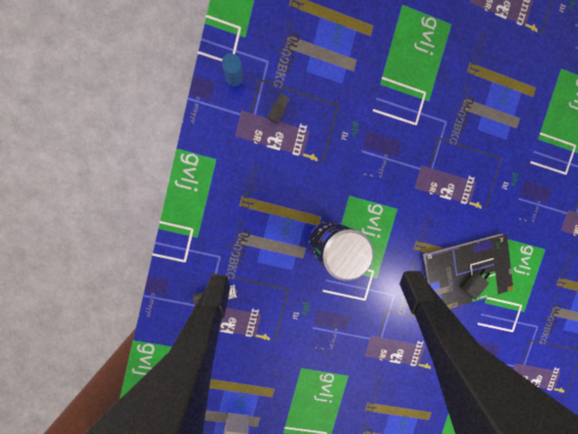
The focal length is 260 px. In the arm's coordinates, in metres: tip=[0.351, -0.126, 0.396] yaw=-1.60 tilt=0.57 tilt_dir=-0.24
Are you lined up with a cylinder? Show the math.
Cylinder: at (232, 69)
Spot straight below the gripper: (272, 213)
Offset right in the picture ≈ -0.053 m
Offset up in the picture ≈ 0.216 m
Picture right, in the arm's axes = (cos(yaw), sin(yaw)) = (cos(-1.60), sin(-1.60)) = (-0.029, -1.000)
Picture up, in the arm's axes = (-sin(yaw), cos(yaw)) = (1.000, -0.029)
Move = offset right * picture right + offset up * picture up = -0.053 * (-0.029, -1.000) + 0.216 * (1.000, -0.029) = (0.218, 0.047) m
New position = tip + move = (0.351, -0.126) + (0.218, 0.047) = (0.569, -0.079) m
Distance to move = sqrt(0.218^2 + 0.047^2) = 0.223 m
Lined up (within 0.02 m)? 0.223 >= 0.02, so no
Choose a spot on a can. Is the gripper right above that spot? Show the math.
Can: at (341, 250)
Spot straight below the gripper: (272, 213)
Offset right in the picture ≈ 0.089 m
Offset up in the picture ≈ -0.044 m
Picture right, in the arm's axes = (cos(yaw), sin(yaw)) = (cos(-1.60), sin(-1.60)) = (-0.029, -1.000)
Picture up, in the arm's axes = (-sin(yaw), cos(yaw)) = (1.000, -0.029)
Move = offset right * picture right + offset up * picture up = 0.089 * (-0.029, -1.000) + (-0.044) * (1.000, -0.029) = (-0.047, -0.088) m
New position = tip + move = (0.351, -0.126) + (-0.047, -0.088) = (0.304, -0.214) m
Distance to move = sqrt((-0.047)^2 + (-0.088)^2) = 0.100 m
Lined up (within 0.02 m)? 0.100 >= 0.02, so no
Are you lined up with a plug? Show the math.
Plug: at (278, 108)
Spot straight below the gripper: (272, 213)
Offset right in the picture ≈ 0.015 m
Offset up in the picture ≈ 0.170 m
Picture right, in the arm's axes = (cos(yaw), sin(yaw)) = (cos(-1.60), sin(-1.60)) = (-0.029, -1.000)
Picture up, in the arm's axes = (-sin(yaw), cos(yaw)) = (1.000, -0.029)
Move = offset right * picture right + offset up * picture up = 0.015 * (-0.029, -1.000) + 0.170 * (1.000, -0.029) = (0.170, -0.020) m
New position = tip + move = (0.351, -0.126) + (0.170, -0.020) = (0.521, -0.146) m
Distance to move = sqrt(0.170^2 + (-0.020)^2) = 0.171 m
Lined up (within 0.02 m)? 0.171 >= 0.02, so no
